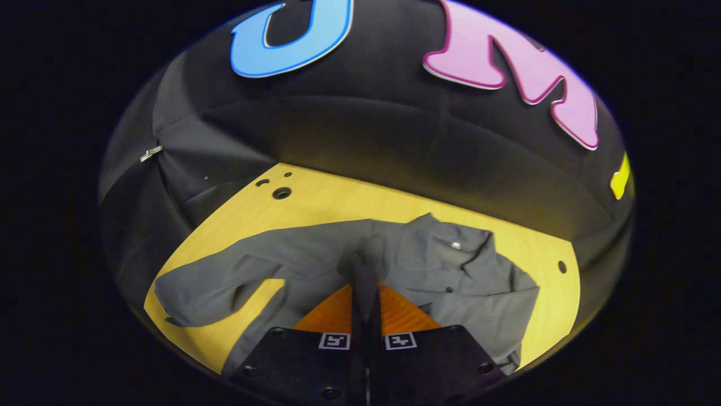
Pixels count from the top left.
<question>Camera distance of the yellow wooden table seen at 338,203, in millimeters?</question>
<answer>428</answer>
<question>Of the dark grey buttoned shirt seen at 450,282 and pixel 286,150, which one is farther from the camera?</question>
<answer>pixel 286,150</answer>
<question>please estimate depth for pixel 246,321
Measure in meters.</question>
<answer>0.187</answer>
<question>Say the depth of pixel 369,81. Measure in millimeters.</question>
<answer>217</answer>
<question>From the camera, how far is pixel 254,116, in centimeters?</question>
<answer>34.8</answer>
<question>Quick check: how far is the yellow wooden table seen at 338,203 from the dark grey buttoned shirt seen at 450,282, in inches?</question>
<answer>12.3</answer>
